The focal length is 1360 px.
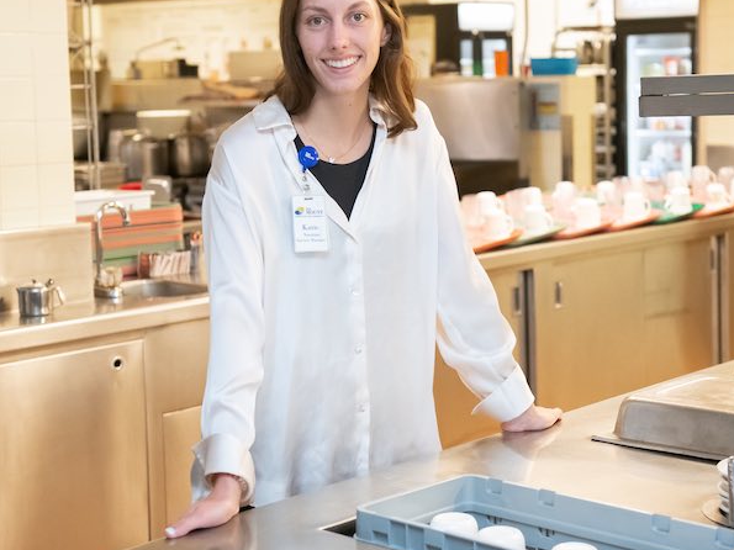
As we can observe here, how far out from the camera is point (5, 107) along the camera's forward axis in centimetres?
394

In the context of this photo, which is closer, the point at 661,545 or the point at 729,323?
the point at 661,545

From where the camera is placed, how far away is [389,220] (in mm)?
2648

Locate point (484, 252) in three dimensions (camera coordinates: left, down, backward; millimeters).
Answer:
(-433, -84, -5015)

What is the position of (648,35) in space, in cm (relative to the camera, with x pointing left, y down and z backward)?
(-152, -130, -727)

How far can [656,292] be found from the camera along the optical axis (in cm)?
579

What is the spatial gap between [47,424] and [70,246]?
2.09 feet

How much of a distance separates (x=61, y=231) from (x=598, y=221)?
238 centimetres

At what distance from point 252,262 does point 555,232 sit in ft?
9.97

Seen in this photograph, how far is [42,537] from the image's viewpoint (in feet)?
12.1

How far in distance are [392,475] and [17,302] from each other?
1909 millimetres

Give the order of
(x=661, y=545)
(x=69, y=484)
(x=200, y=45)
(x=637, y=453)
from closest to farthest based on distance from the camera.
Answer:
(x=661, y=545) → (x=637, y=453) → (x=69, y=484) → (x=200, y=45)

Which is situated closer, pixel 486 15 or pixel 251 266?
pixel 251 266

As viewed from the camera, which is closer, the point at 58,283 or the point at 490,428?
the point at 58,283

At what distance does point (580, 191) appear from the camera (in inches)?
249

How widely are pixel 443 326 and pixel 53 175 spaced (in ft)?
5.69

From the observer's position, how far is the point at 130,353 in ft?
12.5

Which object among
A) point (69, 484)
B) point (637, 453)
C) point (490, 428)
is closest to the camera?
point (637, 453)

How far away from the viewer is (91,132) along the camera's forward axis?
18.0ft

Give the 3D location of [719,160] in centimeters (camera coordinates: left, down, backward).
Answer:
(-195, -63, -744)

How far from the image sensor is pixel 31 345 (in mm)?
3621

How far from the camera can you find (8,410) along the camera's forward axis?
3.57m

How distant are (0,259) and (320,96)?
1644mm
